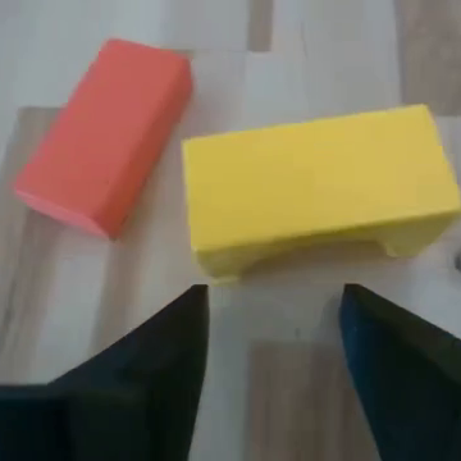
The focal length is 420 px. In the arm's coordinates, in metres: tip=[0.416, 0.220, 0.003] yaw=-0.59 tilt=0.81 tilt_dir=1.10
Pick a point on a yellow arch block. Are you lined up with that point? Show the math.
Yellow arch block: at (320, 187)
Going straight down, the gripper lands at: (277, 307)
Error right in the image ≈ 0.011 m
Error up in the image ≈ 0.019 m
Image right, in the arm's axes = (cos(yaw), sin(yaw)) = (cos(-0.59), sin(-0.59)) = (0.831, -0.556)
Image up, in the arm's axes = (-sin(yaw), cos(yaw)) = (0.556, 0.831)
Move = error right × image right + error up × image up = 0.011 × (0.831, -0.556) + 0.019 × (0.556, 0.831) = (0.020, 0.010) m
New position = tip + move = (0.416, 0.220) + (0.020, 0.010) = (0.436, 0.230) m
Distance to move = √(0.020² + 0.010²) = 0.022 m
Lined up (within 0.02 m)? 0.022 ≥ 0.02, so no
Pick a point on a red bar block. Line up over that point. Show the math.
Red bar block: at (106, 133)
Going straight down, the gripper lands at: (277, 307)
Error right in the image ≈ -0.046 m
Error up in the image ≈ 0.047 m
Image right, in the arm's axes = (cos(yaw), sin(yaw)) = (cos(-0.59), sin(-0.59)) = (0.831, -0.556)
Image up, in the arm's axes = (-sin(yaw), cos(yaw)) = (0.556, 0.831)
Move = error right × image right + error up × image up = -0.046 × (0.831, -0.556) + 0.047 × (0.556, 0.831) = (-0.012, 0.065) m
New position = tip + move = (0.416, 0.220) + (-0.012, 0.065) = (0.404, 0.285) m
Distance to move = √((-0.012)² + 0.065²) = 0.066 m
Lined up to begin with (within 0.02 m)? 0.066 ≥ 0.02, so no
